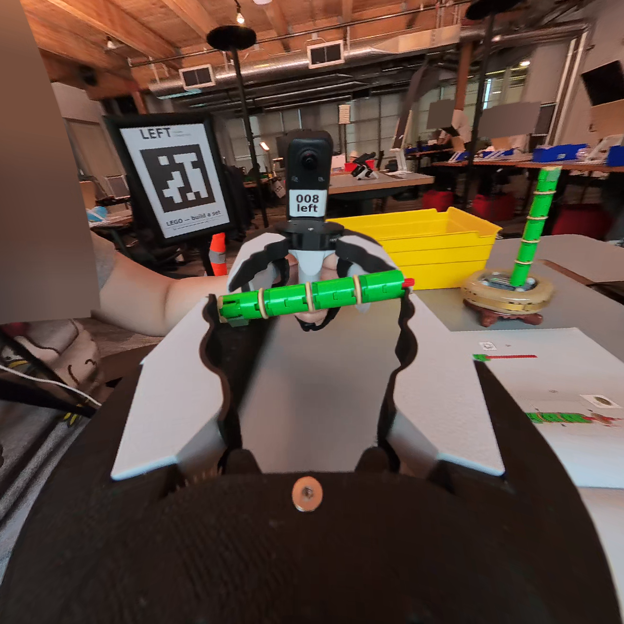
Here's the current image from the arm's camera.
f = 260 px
Q: How far does the camera sit from the brown stand located at 508,295? No need to be exact.
A: Its depth is about 32 cm.
Q: distance from camera to the green bamboo stalk located at 310,299? No need to be exact.
A: About 14 cm.
Q: What depth does the camera see the spot at 355,428 at? No need to be exact.
A: Its depth is about 24 cm.
